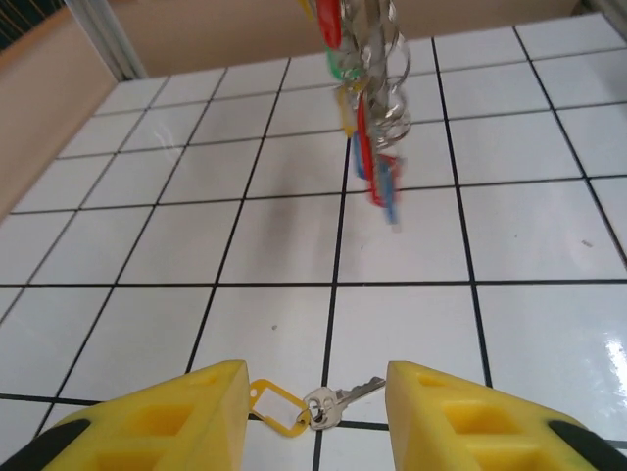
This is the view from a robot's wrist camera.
Input: farther from camera: the yellow tag at x=297, y=429 than the surface at x=210, y=121?
A) Yes B) No
Output: B
Input: Please compare the surface at x=301, y=268 and the surface at x=308, y=49 and say which is nearer to the camera.
A) the surface at x=301, y=268 B) the surface at x=308, y=49
Output: A
Input: Give me the range from the camera to the surface at x=503, y=20.
A) 16.6 centimeters B) 55.9 centimeters C) 30.5 centimeters D) 9.1 centimeters
Output: B
Input: Work out how far the surface at x=504, y=362 is from the camera's viewpoint.
A) 15.4 centimeters B) 23.5 centimeters
Output: B
Input: Identify whichever of the surface at x=451, y=175 and the surface at x=398, y=323 lies farther from the camera.
A) the surface at x=451, y=175 B) the surface at x=398, y=323
Output: A
Input: Kindly provide the distance between the surface at x=503, y=20 and the yellow tag at x=297, y=429.
A) 16.0 centimeters B) 31.3 centimeters C) 120.0 centimeters D) 61.3 centimeters
Output: D
